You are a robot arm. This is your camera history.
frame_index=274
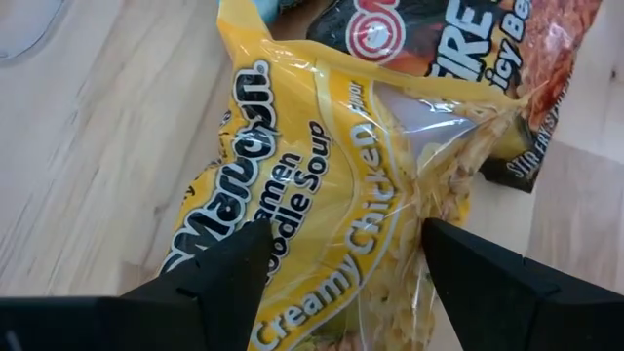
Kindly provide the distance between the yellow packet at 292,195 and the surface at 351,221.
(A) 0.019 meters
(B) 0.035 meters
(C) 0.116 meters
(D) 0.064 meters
A

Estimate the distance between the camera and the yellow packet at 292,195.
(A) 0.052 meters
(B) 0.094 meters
B

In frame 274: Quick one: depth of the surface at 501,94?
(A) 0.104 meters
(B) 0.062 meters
A

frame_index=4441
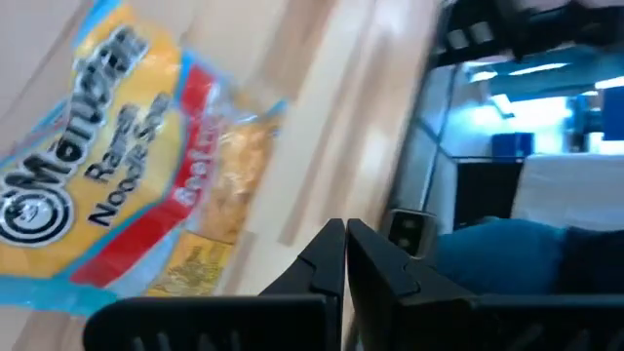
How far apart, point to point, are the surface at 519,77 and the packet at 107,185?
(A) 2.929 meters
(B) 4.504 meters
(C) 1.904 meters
A

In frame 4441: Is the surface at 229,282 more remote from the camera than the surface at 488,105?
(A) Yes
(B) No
B

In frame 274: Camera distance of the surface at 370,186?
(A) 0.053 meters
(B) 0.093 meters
B

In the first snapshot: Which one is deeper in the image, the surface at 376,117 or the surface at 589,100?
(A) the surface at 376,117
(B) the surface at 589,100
B

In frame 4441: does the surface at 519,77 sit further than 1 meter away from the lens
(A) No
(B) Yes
B

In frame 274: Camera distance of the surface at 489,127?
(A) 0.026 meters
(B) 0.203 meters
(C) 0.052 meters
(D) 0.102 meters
D

